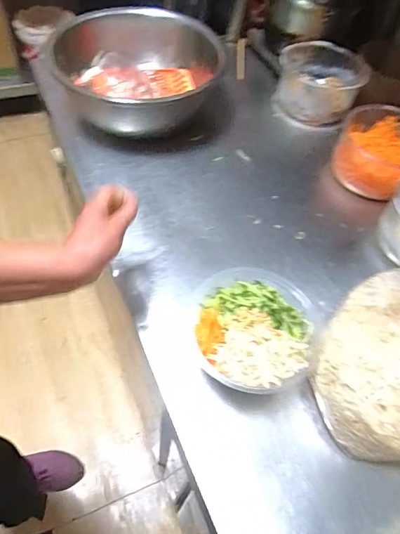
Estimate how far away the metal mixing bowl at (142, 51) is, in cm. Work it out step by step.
Endpoints: (44, 58), (225, 58)
Real span: about 36.0 cm
Span in the image = 225 - 44 = 181 px
Focal length: about 410 px
Depth = focal length * real span / span in the image = 410 * 36.0 / 181 = 81.5 cm
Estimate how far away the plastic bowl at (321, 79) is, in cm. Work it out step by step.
Endpoints: (277, 82), (368, 82)
Real span: about 19.9 cm
Span in the image = 368 - 277 = 91 px
Depth = focal length * real span / span in the image = 410 * 19.9 / 91 = 89.7 cm
